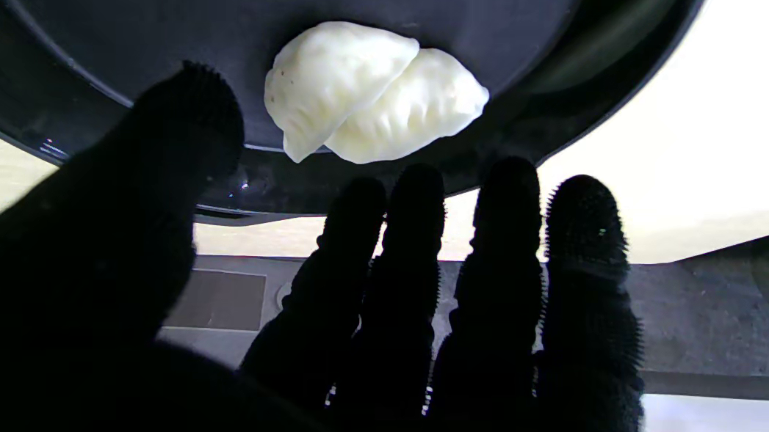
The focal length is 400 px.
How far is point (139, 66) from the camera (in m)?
0.152
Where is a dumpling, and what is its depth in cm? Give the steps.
Location: (338, 64)
Opposite edges: (273, 119), (384, 30)
Size in pixels = sqrt((384 - 273)**2 + (119 - 30)**2) = 142 px
Actual size ~ 5.3 cm
Depth = focal length * actual size / size in pixels = 400 * 5.3 / 142 = 14.9 cm
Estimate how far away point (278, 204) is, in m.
0.208
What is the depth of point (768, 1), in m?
0.136
